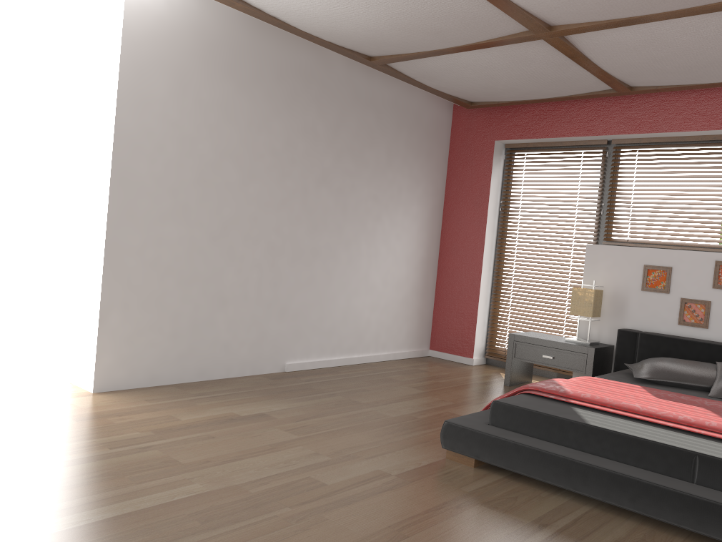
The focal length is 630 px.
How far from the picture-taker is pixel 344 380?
4741 millimetres

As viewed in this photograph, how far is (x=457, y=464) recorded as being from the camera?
3.05m

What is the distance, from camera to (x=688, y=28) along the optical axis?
11.3 feet

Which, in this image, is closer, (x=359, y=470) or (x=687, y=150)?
(x=359, y=470)

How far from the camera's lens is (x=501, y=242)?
603cm

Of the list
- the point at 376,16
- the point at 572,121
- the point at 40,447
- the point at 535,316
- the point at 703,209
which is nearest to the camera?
the point at 40,447

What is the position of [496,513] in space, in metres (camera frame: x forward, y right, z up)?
(2.49, 0.53, -0.95)

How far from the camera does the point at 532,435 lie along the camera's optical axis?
2.96 m

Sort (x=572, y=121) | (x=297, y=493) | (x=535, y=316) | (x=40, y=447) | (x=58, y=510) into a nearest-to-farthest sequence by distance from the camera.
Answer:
(x=58, y=510) < (x=297, y=493) < (x=40, y=447) < (x=572, y=121) < (x=535, y=316)

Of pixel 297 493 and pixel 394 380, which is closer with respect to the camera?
pixel 297 493

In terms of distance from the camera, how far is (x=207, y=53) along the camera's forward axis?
407 cm

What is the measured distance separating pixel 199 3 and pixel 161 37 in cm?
37

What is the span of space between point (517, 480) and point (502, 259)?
3305 millimetres

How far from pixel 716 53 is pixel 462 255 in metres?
2.84

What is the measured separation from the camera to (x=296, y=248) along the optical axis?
4808mm

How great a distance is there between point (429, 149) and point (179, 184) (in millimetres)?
2722

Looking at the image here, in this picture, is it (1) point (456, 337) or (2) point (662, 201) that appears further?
(1) point (456, 337)

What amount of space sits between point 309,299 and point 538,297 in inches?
84.4

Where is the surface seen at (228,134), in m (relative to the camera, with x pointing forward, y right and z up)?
(4.25, -0.89, 0.92)

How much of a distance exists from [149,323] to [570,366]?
3030 millimetres

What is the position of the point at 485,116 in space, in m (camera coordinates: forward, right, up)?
(5.94, 1.17, 1.44)

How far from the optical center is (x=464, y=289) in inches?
237

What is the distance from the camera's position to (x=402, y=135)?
564 cm
